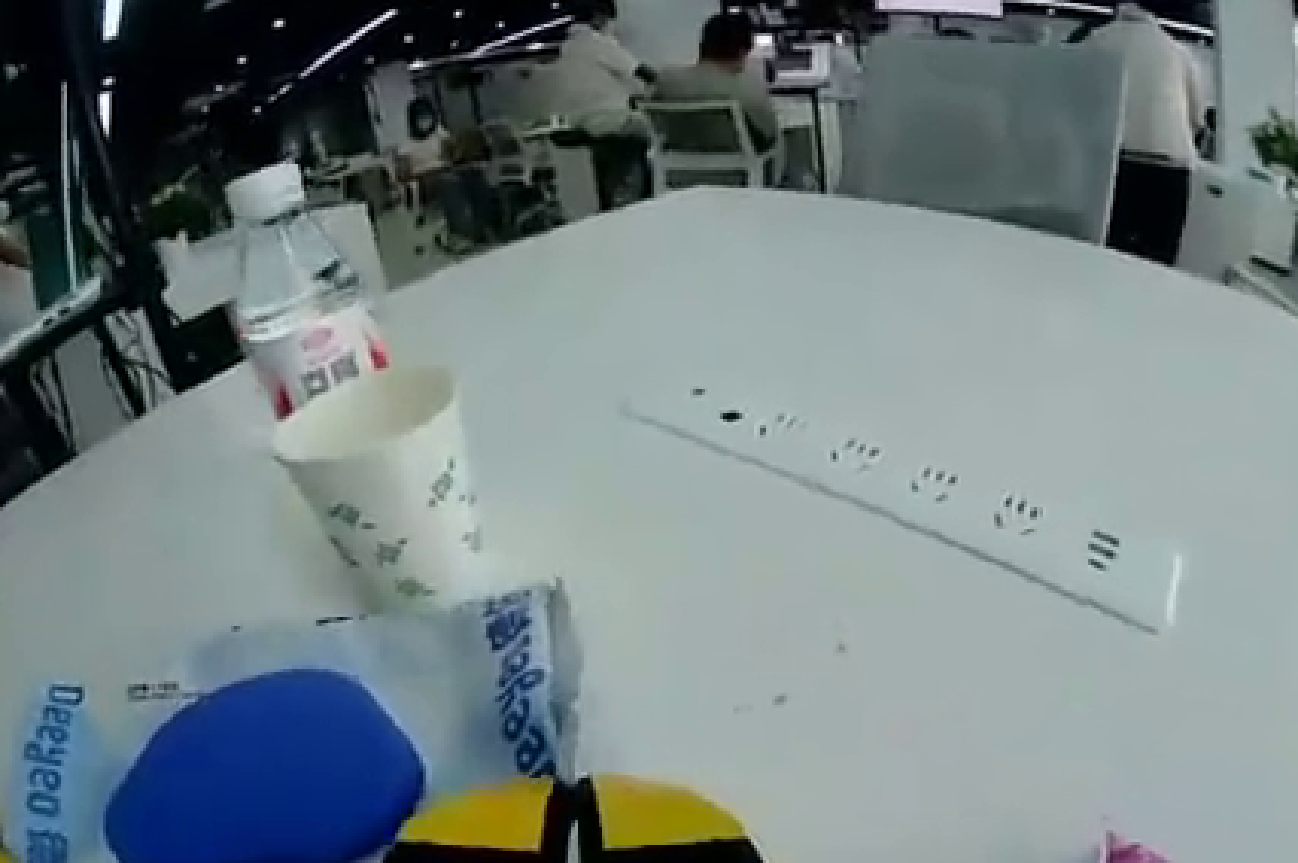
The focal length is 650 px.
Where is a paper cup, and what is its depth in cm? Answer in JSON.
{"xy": [372, 451], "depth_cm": 21.0}
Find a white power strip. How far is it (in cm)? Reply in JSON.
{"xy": [1068, 548], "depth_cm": 21.1}
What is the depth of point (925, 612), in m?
0.207
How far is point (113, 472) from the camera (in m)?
0.472
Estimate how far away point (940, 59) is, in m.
0.671
